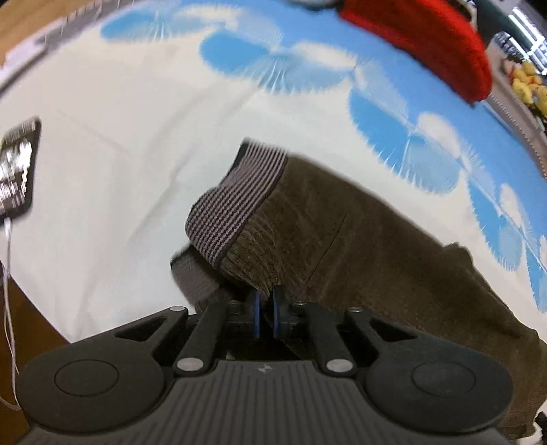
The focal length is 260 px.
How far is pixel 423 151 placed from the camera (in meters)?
0.38

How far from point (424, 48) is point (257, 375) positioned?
0.89m

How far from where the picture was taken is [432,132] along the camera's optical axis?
1.373 feet

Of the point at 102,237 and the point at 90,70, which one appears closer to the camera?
the point at 102,237

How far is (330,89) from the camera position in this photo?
0.37 metres

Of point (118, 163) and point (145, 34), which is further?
point (145, 34)

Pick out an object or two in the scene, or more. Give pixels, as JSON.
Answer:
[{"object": "brown pants", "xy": [359, 246]}]

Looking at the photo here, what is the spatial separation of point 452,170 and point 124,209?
0.54 m

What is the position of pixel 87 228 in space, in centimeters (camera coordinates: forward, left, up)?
(21.4, 18.5, 0.2)

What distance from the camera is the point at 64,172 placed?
225 millimetres

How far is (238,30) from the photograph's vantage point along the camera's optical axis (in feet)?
1.28

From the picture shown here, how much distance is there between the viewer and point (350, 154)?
0.33 metres

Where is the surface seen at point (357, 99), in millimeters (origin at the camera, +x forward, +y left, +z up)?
(381, -156, 226)

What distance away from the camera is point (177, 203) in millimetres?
245

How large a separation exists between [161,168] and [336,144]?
227 mm

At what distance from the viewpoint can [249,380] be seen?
56 mm

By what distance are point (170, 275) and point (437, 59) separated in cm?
89.5

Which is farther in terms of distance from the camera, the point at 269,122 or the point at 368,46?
the point at 368,46
